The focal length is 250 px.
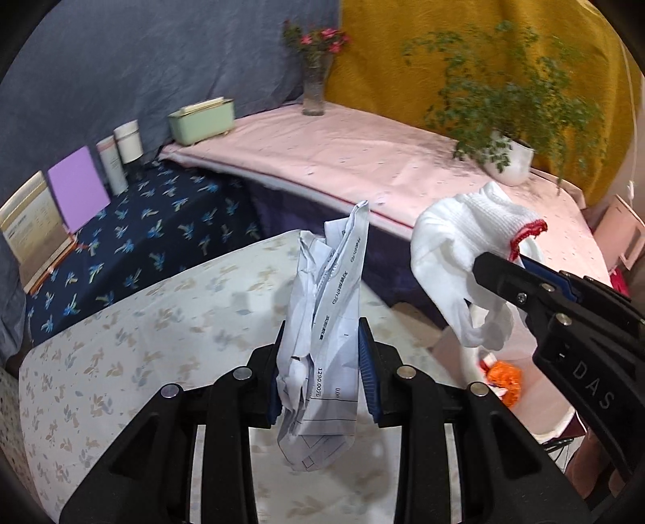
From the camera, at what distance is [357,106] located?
0.94 meters

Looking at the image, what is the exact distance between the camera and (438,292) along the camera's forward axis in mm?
121

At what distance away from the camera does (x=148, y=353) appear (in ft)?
0.77

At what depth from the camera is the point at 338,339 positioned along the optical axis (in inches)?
3.66

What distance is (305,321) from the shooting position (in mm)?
87

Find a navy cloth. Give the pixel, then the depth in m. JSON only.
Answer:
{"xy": [161, 230], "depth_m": 0.468}

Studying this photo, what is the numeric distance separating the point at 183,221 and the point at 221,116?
0.37 meters

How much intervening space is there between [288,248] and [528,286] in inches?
12.91

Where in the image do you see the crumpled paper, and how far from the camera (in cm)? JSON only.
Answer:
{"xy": [327, 323], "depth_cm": 9.1}

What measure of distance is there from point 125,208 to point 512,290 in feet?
2.54

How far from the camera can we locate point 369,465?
170 millimetres

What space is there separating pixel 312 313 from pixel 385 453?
19.7cm

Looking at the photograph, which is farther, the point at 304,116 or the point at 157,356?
the point at 304,116

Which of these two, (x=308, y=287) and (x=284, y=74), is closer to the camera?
(x=308, y=287)

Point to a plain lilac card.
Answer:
(79,190)

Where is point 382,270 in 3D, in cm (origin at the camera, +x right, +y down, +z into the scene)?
(16.7, 2.5, 68.8)

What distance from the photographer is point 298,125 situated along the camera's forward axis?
75.7 centimetres

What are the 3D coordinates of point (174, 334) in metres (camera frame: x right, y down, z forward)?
(-0.183, 0.090, 0.257)

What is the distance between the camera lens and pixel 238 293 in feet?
1.01

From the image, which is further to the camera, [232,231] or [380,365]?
[232,231]

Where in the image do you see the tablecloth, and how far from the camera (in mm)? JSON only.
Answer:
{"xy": [161, 343], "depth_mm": 246}
